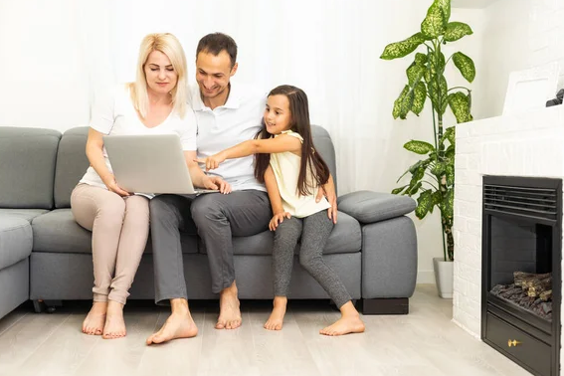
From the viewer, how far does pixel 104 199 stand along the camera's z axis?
2.47 m

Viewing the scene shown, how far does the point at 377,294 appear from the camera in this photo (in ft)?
9.09

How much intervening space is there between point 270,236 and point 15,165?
4.50ft

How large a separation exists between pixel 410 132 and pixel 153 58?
1.63 metres

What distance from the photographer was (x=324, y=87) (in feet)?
11.7

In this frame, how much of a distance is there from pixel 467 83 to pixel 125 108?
6.41 ft

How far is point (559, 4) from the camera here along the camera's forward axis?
263cm

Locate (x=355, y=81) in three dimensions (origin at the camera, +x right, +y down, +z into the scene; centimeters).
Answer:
(41, -59, 356)

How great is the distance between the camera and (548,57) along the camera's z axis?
2719 mm

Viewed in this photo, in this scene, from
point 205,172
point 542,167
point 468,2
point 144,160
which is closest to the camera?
point 542,167

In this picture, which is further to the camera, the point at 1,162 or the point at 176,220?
the point at 1,162

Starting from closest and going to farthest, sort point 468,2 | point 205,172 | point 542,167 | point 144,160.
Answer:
point 542,167 < point 144,160 < point 205,172 < point 468,2

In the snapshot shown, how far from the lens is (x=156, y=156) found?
2.33 meters

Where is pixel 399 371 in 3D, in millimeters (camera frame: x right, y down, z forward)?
(364, 568, 1994)

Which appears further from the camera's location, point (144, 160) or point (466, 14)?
point (466, 14)

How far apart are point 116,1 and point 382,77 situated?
4.88 ft

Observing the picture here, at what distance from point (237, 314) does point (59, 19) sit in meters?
1.94

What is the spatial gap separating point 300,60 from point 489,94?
1.03 metres

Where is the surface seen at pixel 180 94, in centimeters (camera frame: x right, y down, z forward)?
(-42, -39, 266)

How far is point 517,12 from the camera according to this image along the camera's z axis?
3086mm

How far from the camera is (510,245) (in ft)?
7.61

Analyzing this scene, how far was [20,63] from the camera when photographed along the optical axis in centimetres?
346

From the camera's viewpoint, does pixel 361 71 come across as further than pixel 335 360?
Yes
